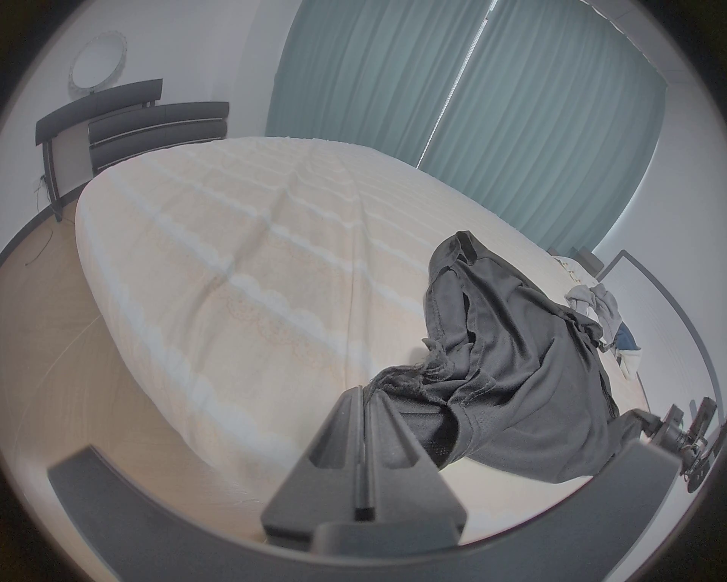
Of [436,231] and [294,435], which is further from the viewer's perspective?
[436,231]

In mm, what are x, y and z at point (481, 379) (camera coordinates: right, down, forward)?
(85, 64, 121)

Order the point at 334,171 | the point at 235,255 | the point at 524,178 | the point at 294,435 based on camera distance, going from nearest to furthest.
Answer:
the point at 294,435, the point at 235,255, the point at 334,171, the point at 524,178

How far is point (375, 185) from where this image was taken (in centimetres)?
42.2

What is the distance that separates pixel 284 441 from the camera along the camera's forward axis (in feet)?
0.267

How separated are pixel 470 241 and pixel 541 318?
18.1 cm

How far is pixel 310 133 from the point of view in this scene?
1.496 metres

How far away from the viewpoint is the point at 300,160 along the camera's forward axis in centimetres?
37.9

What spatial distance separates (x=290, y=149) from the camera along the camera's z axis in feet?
1.439

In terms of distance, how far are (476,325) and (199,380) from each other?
0.723 ft

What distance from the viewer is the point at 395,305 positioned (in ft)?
0.566

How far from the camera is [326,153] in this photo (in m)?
0.529

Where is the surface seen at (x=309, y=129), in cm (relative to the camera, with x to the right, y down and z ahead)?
(-49.5, -149.5, 147.2)

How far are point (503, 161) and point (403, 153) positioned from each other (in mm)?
767

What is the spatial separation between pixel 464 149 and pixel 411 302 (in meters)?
1.591

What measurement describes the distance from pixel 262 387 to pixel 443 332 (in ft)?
0.456

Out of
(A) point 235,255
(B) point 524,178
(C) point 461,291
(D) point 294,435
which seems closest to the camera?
(D) point 294,435

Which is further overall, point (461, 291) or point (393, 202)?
point (393, 202)

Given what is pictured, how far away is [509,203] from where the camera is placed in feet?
4.013

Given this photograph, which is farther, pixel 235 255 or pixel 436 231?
pixel 436 231

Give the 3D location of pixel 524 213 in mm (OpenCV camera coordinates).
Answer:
(1266, -606, 1207)

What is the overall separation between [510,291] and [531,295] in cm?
8.2

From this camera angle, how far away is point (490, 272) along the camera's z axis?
0.880ft
